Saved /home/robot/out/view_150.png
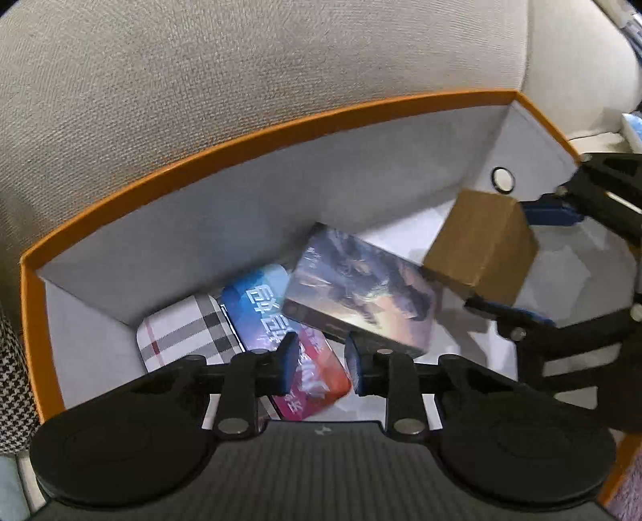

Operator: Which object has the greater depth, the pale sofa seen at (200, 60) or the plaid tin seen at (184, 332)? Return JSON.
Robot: {"result": "plaid tin"}
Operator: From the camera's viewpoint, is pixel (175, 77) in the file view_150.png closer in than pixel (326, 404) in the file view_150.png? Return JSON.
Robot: {"result": true}
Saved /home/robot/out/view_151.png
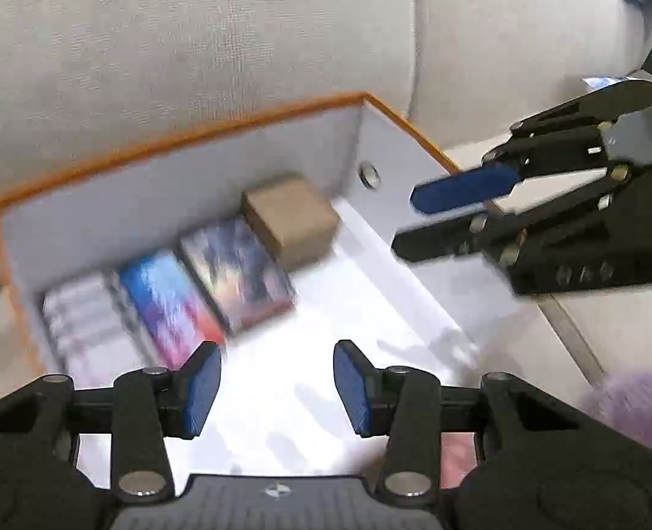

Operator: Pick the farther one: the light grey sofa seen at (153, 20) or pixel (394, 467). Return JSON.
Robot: {"result": "light grey sofa seen at (153, 20)"}
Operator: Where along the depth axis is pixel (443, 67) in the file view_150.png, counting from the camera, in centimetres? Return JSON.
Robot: {"result_cm": 17.6}
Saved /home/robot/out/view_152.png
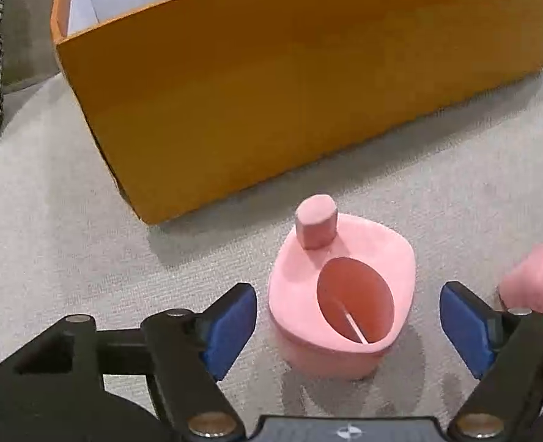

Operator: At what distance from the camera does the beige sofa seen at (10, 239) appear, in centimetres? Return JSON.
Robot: {"result_cm": 24.7}
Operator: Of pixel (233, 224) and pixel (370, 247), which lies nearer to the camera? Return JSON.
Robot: {"result": "pixel (370, 247)"}
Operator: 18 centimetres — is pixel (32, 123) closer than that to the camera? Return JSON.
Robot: {"result": false}
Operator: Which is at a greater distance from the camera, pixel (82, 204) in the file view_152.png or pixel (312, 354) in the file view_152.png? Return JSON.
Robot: {"result": "pixel (82, 204) in the file view_152.png"}
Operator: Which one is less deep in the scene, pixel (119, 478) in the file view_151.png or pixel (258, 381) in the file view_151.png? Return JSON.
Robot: {"result": "pixel (119, 478) in the file view_151.png"}
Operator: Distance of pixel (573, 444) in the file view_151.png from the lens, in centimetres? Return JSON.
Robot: {"result_cm": 6.7}
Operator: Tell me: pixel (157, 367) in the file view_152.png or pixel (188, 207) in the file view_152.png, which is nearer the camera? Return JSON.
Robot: {"result": "pixel (157, 367) in the file view_152.png"}
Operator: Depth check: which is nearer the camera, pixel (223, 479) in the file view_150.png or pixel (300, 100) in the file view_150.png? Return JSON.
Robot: {"result": "pixel (223, 479) in the file view_150.png"}
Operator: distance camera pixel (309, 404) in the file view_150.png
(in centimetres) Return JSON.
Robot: {"result_cm": 15.8}
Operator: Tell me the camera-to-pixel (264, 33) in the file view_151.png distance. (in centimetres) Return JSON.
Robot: {"result_cm": 32.5}
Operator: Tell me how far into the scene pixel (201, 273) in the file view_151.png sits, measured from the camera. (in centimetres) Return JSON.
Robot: {"result_cm": 32.2}
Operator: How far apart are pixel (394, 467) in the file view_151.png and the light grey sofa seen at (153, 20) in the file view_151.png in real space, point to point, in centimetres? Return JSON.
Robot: {"result_cm": 31.3}
